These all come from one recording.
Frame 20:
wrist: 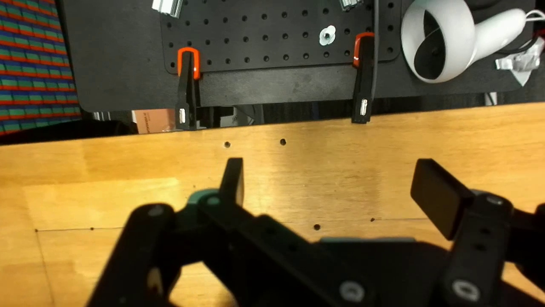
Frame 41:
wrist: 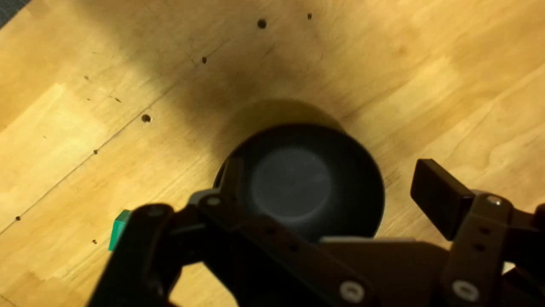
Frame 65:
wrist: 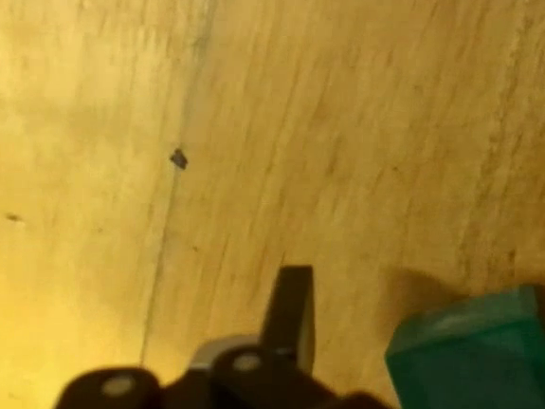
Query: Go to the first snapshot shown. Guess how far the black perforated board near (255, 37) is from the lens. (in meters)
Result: 0.451 m
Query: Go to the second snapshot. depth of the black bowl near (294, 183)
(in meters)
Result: 0.364 m
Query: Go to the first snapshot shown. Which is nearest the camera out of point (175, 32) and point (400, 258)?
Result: Point (400, 258)
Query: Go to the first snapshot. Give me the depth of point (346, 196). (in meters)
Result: 0.451 m
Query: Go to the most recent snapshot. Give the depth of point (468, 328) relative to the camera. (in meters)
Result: 0.159 m
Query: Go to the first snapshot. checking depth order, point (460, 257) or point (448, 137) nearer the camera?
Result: Point (460, 257)
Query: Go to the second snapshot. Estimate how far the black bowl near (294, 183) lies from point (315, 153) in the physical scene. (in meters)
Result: 0.043 m
